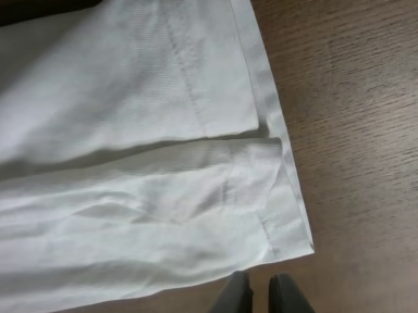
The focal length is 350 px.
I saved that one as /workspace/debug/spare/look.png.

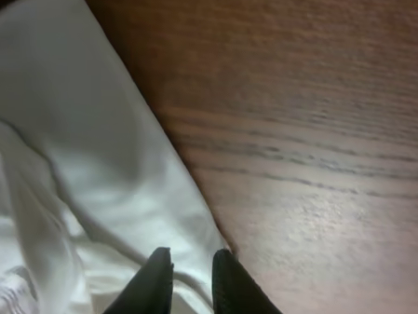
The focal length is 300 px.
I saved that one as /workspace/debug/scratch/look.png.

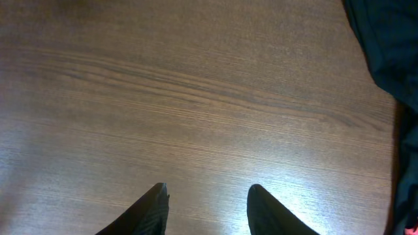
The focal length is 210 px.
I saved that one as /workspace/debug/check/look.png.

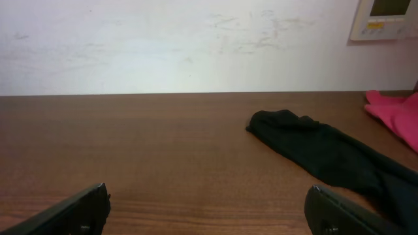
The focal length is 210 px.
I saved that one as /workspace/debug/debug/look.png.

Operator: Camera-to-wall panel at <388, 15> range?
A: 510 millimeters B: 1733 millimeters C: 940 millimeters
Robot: A
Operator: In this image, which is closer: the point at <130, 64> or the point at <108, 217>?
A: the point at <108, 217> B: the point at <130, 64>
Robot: A
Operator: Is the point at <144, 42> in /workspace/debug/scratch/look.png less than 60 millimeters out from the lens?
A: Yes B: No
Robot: B
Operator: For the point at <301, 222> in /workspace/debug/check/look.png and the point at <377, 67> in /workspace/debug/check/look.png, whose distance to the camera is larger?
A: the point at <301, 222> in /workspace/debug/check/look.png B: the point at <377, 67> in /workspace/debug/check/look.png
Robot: B
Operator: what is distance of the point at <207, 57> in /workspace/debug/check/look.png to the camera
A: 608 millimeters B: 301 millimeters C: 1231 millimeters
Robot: B
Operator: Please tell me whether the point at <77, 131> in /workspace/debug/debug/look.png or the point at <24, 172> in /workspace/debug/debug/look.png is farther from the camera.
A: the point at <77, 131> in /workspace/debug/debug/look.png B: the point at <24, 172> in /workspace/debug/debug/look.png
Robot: A
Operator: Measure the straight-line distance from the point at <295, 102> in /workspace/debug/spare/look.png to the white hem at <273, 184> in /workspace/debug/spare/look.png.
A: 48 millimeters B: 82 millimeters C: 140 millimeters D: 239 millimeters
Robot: A
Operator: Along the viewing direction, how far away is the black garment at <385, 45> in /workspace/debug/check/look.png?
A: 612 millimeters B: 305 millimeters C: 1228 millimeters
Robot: B
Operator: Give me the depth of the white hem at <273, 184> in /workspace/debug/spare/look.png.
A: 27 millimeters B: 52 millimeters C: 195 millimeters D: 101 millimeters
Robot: C
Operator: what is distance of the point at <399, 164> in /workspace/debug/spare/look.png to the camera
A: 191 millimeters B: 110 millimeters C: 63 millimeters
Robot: A
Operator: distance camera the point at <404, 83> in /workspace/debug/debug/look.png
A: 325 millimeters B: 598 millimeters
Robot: B
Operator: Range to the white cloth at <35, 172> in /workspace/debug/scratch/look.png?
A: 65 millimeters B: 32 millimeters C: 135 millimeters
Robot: C
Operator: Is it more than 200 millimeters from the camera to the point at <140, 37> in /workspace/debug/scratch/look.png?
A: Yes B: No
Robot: B
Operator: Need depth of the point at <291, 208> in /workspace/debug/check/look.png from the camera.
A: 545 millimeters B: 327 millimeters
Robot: B
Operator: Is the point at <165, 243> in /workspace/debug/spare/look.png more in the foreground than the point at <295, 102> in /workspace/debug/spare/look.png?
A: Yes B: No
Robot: B
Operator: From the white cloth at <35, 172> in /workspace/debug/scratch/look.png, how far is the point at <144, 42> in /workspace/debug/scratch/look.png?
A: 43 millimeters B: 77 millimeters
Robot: B
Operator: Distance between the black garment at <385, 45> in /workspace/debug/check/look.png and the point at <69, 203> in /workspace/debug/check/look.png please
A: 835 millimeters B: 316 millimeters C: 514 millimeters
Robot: C
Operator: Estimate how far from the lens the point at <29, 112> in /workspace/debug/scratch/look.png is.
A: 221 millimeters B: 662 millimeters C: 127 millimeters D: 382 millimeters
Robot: C
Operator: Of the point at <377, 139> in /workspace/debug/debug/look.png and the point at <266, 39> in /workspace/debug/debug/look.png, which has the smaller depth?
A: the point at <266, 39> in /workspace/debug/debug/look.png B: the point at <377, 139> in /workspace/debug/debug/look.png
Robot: B
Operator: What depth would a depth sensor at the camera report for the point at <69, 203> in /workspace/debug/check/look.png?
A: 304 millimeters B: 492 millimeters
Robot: A
